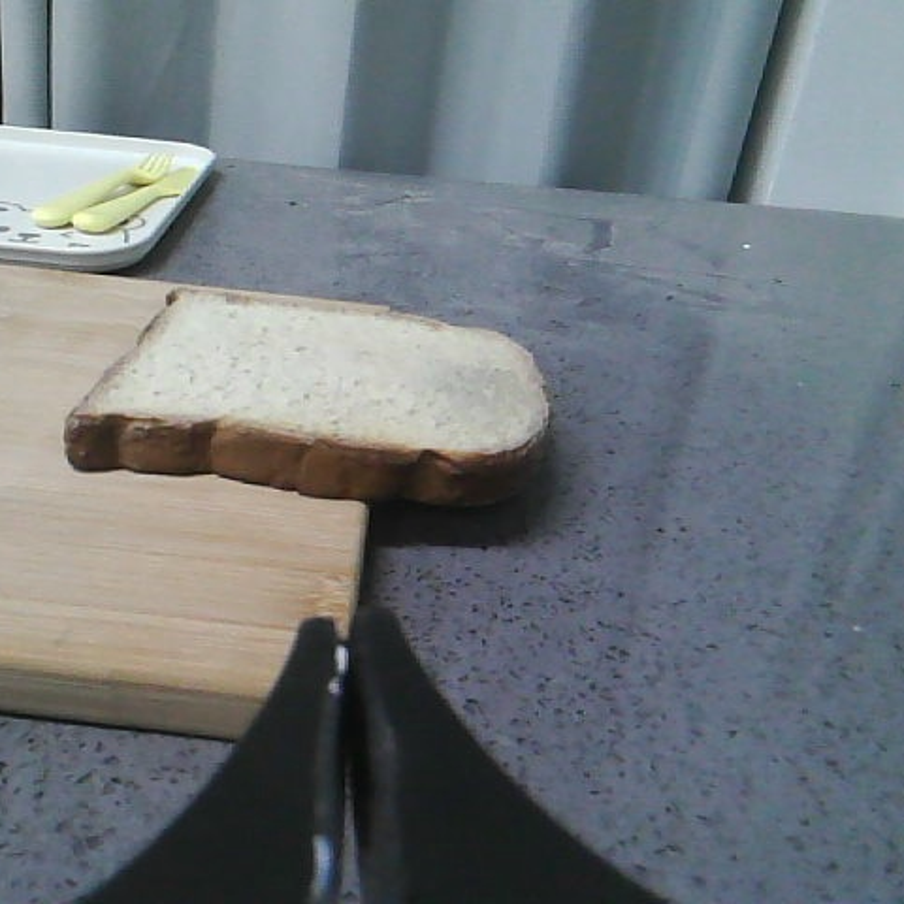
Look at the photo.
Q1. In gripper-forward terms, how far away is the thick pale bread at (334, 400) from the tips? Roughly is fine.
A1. 7 in

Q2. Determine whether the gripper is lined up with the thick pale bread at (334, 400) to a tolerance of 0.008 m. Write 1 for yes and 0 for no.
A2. 0

